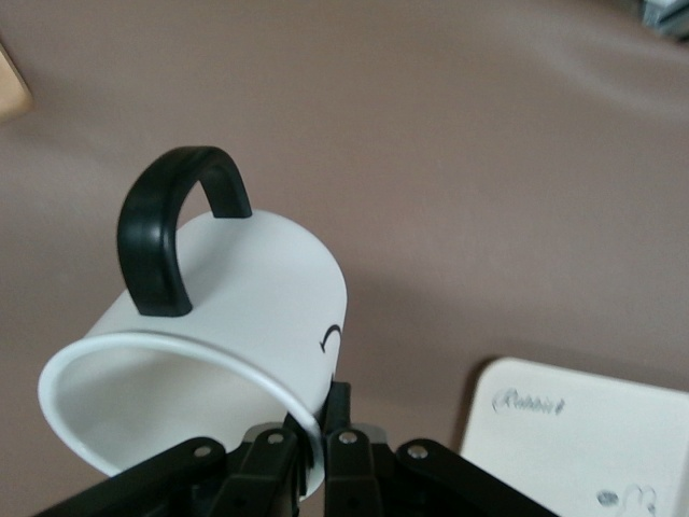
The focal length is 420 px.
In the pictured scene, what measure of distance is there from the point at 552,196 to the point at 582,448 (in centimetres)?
29.0

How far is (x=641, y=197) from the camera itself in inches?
18.66

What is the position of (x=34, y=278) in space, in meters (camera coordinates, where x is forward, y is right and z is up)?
(0.368, -0.279, -0.014)

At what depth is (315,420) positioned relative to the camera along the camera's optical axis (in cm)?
12.7

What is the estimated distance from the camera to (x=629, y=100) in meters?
0.464

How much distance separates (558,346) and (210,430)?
0.412 meters

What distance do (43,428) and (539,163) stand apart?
1.815ft

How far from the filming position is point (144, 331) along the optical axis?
114 millimetres

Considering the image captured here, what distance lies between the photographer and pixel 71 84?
366 mm

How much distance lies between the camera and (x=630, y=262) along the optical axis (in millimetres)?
476

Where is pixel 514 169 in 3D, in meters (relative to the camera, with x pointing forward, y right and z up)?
(0.445, 0.178, 0.100)

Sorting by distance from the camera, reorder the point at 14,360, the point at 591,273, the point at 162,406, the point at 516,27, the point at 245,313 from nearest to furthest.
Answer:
the point at 245,313 → the point at 162,406 → the point at 14,360 → the point at 516,27 → the point at 591,273

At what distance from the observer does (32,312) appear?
0.369 m

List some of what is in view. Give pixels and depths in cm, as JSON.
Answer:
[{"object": "tray", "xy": [580, 436], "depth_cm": 47.2}, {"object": "mug", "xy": [212, 336], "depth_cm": 11.4}]

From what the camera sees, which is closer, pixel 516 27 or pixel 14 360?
pixel 14 360

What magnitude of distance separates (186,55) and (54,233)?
7.89 inches

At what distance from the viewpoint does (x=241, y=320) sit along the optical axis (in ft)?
0.399

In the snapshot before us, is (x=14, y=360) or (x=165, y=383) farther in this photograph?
(x=14, y=360)
